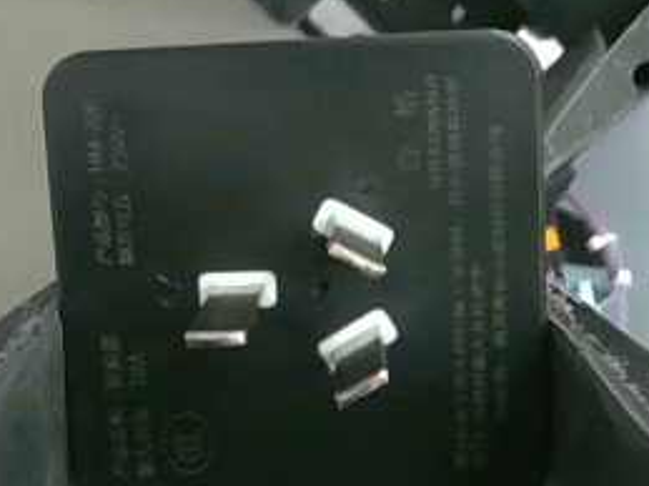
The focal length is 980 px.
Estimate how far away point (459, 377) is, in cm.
11.7
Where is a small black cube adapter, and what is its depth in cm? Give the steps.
Position in the image: (196, 159)
Opposite edges: (61, 289), (542, 268)
Size in the image = √((542 - 61)² + (289 - 268)²) = 481 px
Real size ≈ 5.8 cm
Distance from the camera = focal length · real size / size in the image = 980 · 5.8 / 481 = 11.8 cm
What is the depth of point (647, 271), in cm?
64.4
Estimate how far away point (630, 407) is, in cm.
9.3
